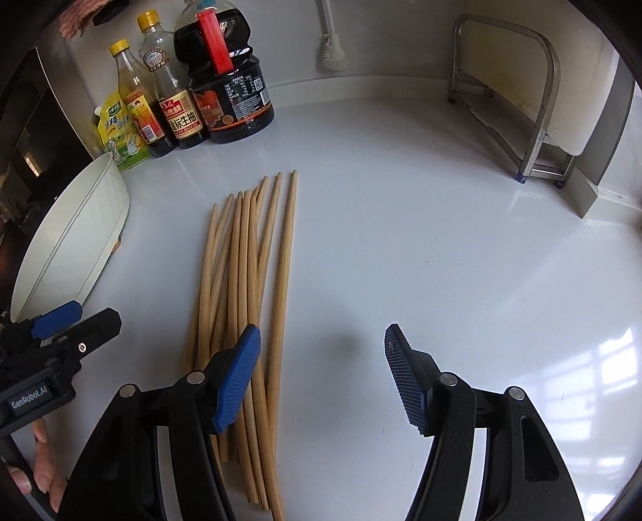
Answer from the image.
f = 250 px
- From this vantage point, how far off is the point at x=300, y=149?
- 25.1 centimeters
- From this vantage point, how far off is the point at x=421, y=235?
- 17.1 centimeters
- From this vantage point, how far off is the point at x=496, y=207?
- 17.5 centimeters
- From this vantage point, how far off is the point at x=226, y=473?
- 10.4 centimeters
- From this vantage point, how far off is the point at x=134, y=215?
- 25.4 centimeters
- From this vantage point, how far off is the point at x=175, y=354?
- 15.0 centimeters
